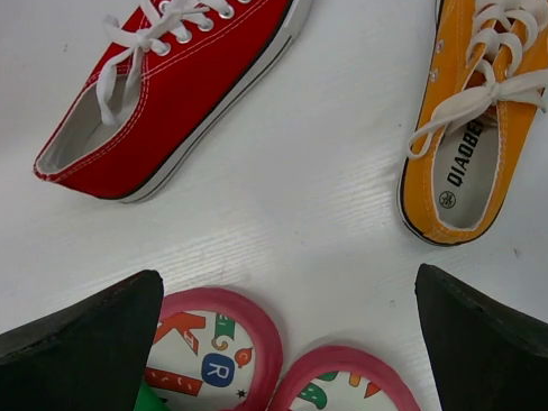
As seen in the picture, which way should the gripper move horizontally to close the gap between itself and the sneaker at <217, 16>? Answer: Left
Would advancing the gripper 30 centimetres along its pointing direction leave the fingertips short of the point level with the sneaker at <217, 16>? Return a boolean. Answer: False
